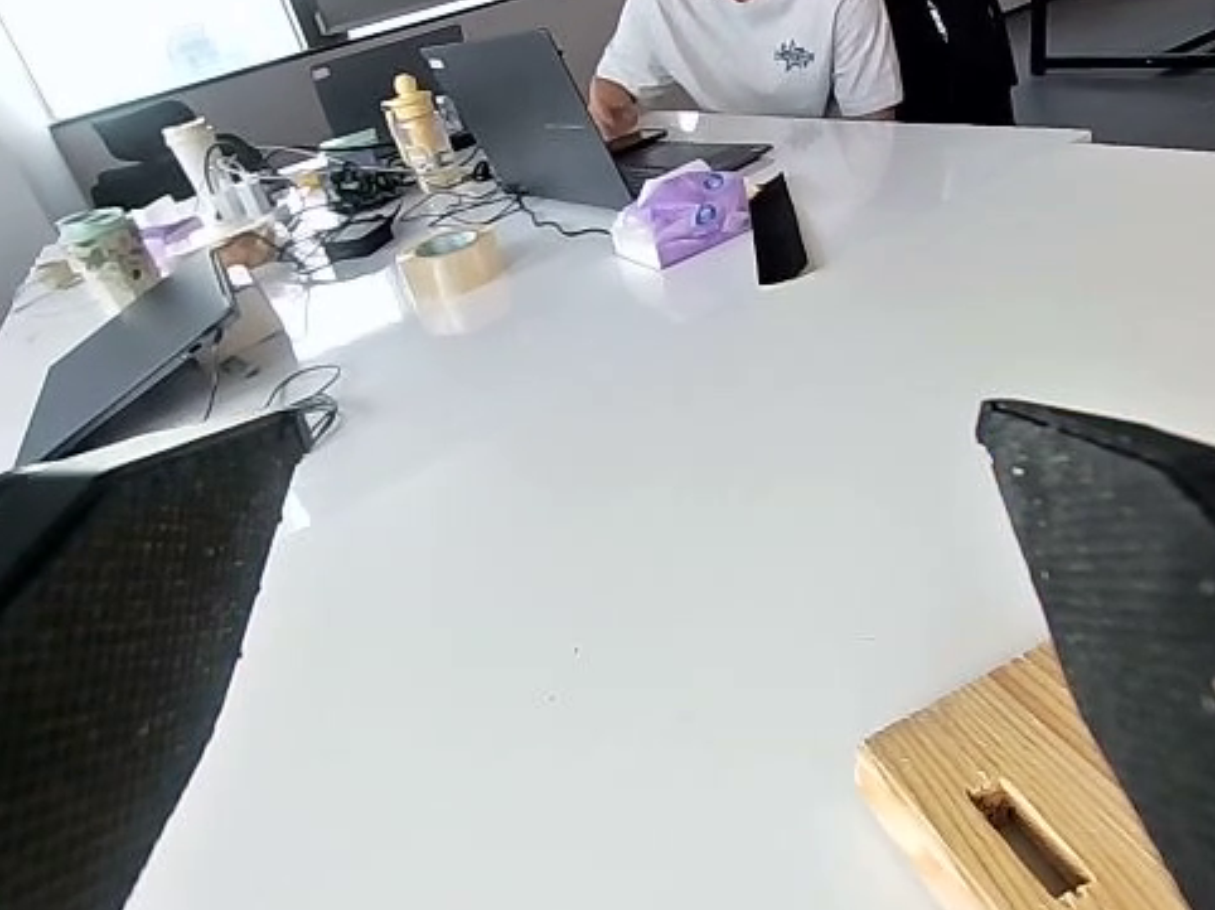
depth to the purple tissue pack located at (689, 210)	73.7 cm
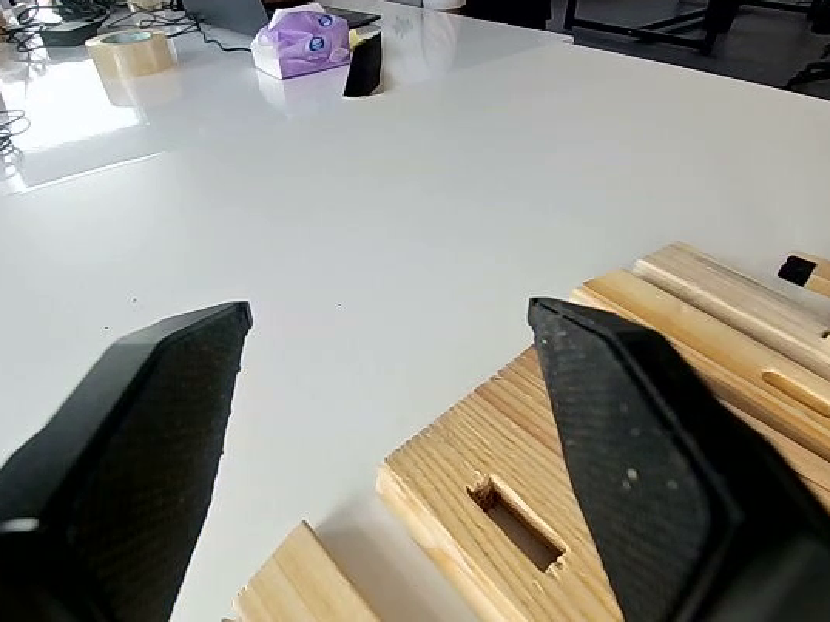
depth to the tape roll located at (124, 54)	69.3 cm
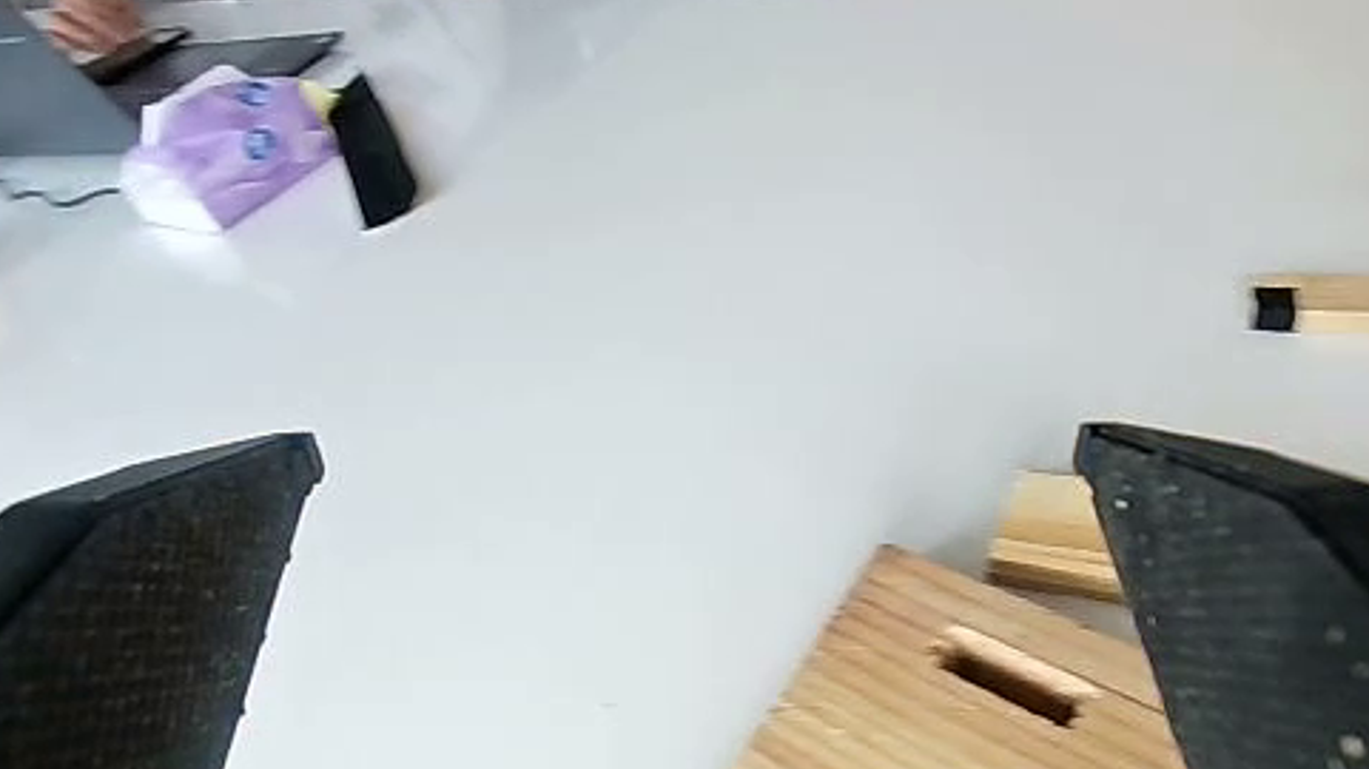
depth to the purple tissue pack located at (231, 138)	58.8 cm
